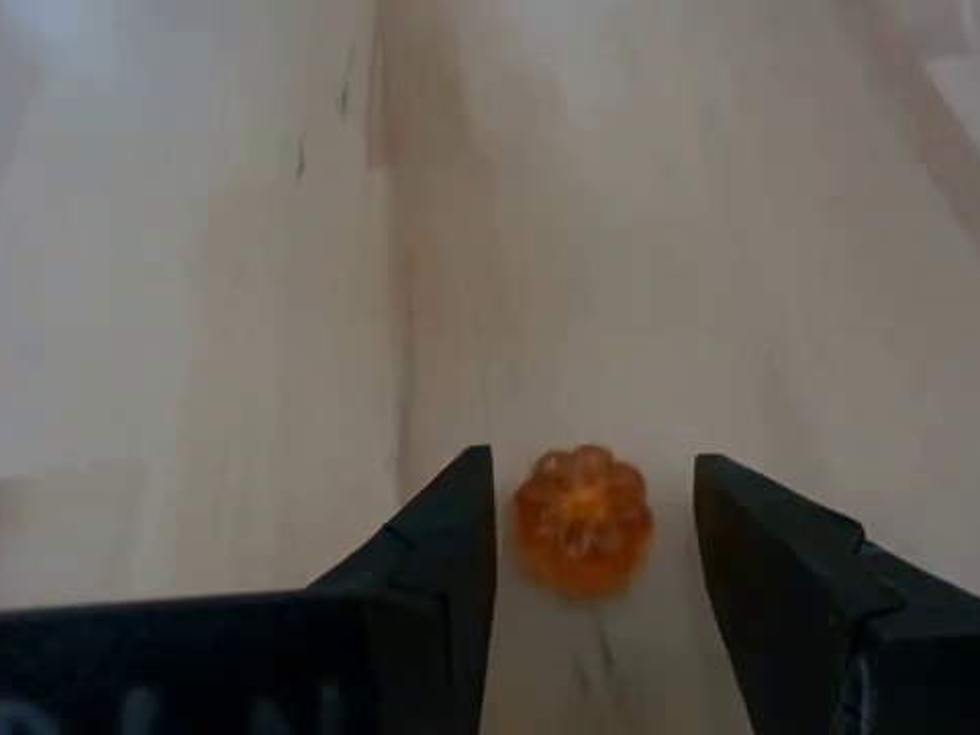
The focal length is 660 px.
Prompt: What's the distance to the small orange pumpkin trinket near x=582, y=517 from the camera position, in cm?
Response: It's about 10.8 cm away.

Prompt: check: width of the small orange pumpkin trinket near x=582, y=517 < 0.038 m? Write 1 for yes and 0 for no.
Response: 1

